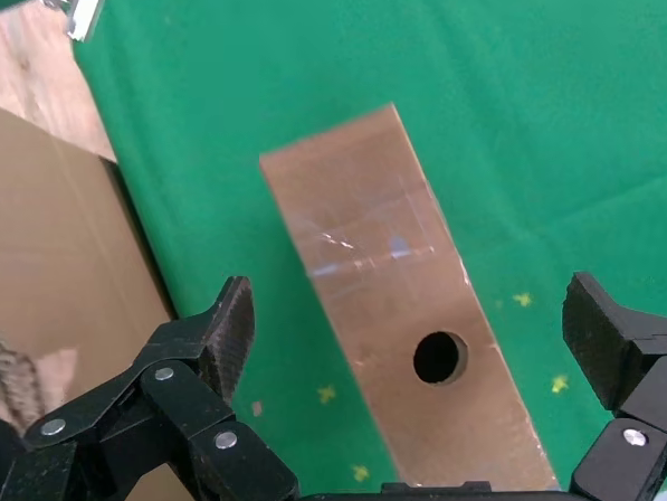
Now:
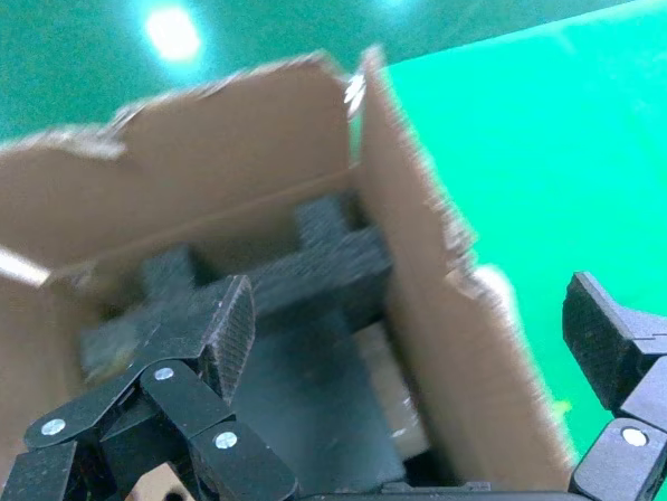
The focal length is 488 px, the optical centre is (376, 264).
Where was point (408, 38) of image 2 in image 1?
out of view
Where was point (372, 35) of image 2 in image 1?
out of view
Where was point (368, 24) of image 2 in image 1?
out of view
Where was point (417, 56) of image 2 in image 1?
out of view
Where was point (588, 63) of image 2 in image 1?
out of view
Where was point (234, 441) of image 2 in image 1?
on the gripper
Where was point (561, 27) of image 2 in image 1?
out of view
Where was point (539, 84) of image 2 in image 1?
out of view
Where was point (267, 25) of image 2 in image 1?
out of view
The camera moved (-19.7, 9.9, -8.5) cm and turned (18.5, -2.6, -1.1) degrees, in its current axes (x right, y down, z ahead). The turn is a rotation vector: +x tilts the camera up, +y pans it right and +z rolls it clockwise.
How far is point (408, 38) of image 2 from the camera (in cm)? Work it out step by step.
Same point in image 1: out of view, so can't triangulate
Depth by eye: about 51.3 cm
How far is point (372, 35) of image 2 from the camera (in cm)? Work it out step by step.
Same point in image 1: out of view, so can't triangulate
Depth by eye: about 51.0 cm
